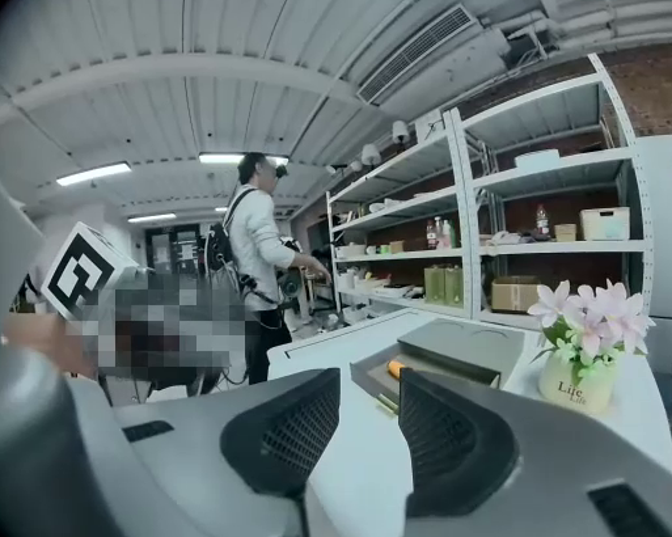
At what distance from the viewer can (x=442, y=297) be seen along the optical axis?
132.7 cm

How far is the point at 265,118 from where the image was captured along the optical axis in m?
2.209

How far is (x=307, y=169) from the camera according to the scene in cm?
386.9

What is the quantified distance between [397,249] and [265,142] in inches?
104.35

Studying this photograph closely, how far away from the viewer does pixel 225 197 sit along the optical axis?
4821 mm

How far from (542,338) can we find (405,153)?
1.682 m

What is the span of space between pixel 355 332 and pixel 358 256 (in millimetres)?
1703

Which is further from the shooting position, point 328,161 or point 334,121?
point 328,161

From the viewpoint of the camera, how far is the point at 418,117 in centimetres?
181.4

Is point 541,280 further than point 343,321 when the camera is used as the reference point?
No

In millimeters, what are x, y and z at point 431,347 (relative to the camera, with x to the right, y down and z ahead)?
(192, 163, 356)

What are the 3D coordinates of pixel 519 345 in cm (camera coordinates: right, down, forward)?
(36.4, 15.6, 28.1)

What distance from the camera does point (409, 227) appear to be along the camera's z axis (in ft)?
7.553

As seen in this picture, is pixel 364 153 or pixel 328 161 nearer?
pixel 364 153

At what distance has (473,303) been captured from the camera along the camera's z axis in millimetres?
1079

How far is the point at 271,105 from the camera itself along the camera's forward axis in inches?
78.36

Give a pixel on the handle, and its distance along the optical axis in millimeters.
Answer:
(388, 405), 255 millimeters

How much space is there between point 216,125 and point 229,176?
1710 mm
